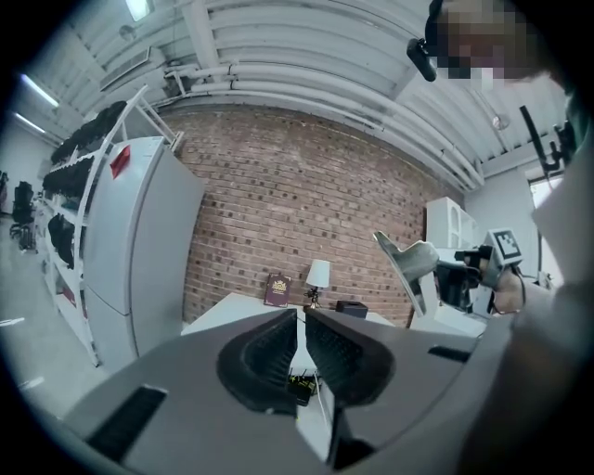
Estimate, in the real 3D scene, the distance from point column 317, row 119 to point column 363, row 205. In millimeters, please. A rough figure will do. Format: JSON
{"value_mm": 1019}
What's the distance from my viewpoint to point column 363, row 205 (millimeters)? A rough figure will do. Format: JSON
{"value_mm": 1168}
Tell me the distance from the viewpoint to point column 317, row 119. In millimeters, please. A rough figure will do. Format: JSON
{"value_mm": 1199}
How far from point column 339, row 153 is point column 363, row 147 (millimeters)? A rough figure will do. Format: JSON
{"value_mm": 327}
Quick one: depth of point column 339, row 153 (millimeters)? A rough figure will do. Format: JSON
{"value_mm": 1186}
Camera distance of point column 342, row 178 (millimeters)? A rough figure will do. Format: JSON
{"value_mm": 1162}
